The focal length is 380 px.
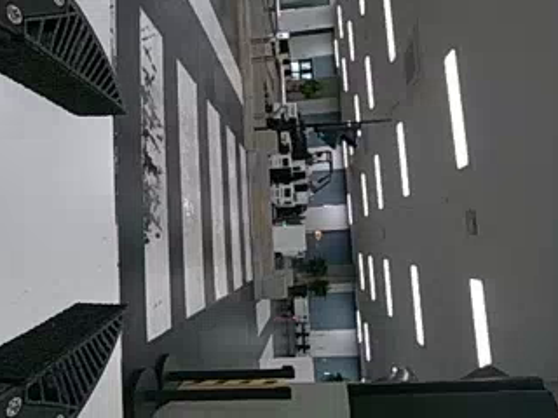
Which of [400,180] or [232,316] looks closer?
[232,316]

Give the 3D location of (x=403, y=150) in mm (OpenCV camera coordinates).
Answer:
(2057, -971, 6376)

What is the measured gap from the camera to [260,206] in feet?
24.241

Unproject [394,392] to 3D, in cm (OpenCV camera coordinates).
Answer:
(43.9, 70.1, 145.9)

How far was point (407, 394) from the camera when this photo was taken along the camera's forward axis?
144.9 cm

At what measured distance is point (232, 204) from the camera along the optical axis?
521.7cm

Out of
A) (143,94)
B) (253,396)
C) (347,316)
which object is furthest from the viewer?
(347,316)

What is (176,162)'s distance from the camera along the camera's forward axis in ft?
10.138

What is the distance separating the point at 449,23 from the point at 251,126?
11.547 feet

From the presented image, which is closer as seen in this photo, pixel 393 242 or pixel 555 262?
pixel 555 262

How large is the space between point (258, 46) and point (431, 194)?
460.1 cm

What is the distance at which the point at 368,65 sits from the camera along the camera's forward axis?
8759 mm

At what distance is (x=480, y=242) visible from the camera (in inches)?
149.93

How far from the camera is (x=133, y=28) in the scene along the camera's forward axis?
2444mm

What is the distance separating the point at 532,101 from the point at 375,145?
6.118 m

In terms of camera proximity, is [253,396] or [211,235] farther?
[211,235]

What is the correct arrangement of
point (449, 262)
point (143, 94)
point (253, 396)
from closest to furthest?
point (253, 396), point (143, 94), point (449, 262)

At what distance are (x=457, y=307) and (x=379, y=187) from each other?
4514 mm

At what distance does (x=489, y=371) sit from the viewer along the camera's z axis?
164.9 cm

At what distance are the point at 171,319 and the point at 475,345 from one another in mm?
3234

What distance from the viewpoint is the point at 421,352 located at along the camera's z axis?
625.1 cm

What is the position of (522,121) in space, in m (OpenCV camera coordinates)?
(1.838, -0.669, 2.939)

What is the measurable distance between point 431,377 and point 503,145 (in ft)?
13.047
